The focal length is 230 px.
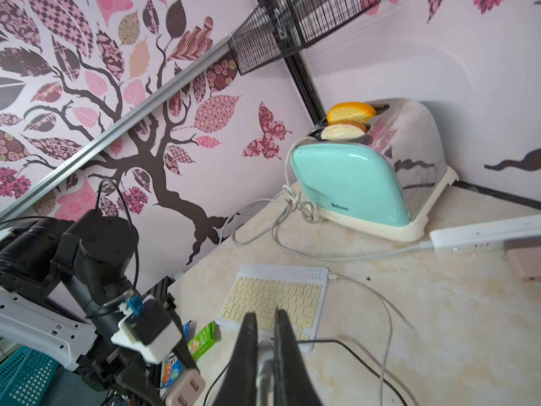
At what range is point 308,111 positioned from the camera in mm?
766

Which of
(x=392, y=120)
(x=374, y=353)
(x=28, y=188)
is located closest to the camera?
(x=374, y=353)

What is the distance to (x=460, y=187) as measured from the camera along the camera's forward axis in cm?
46.2

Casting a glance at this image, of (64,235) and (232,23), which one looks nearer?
(64,235)

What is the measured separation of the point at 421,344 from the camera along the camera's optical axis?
0.319 metres

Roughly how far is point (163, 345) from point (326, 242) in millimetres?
391

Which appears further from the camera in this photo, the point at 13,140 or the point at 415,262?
the point at 13,140

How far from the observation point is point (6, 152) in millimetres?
539

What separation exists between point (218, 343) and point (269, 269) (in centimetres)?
18.1

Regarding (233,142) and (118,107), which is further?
(233,142)

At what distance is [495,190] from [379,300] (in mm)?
288

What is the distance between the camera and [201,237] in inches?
31.64

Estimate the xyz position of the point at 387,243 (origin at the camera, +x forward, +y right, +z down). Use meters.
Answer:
(0.449, 0.224, 0.072)

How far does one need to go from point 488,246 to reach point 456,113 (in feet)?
0.732

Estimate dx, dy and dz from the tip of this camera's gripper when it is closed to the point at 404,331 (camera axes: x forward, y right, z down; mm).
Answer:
(241, 194, 122)

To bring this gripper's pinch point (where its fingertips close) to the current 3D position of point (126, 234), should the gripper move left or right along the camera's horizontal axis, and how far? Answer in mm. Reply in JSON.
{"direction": "left", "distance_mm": 176}

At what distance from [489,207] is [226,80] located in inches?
26.19

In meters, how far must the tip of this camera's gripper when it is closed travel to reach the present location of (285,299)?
0.402

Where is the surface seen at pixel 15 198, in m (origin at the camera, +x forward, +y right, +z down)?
(0.578, -0.685, -0.011)

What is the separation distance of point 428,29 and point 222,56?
1.620 ft

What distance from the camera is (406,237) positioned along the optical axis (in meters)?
0.410

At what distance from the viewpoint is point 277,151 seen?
793 millimetres

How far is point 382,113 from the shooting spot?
0.403 meters

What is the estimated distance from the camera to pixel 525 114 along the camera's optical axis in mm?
341

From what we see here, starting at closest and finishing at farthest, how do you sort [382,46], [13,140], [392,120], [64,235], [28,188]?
[64,235], [392,120], [382,46], [13,140], [28,188]

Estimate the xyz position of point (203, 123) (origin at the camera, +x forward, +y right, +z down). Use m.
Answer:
(0.682, -0.207, -0.227)

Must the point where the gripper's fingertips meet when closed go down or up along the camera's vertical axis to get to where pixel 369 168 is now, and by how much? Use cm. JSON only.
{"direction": "up", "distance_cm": 9.9}
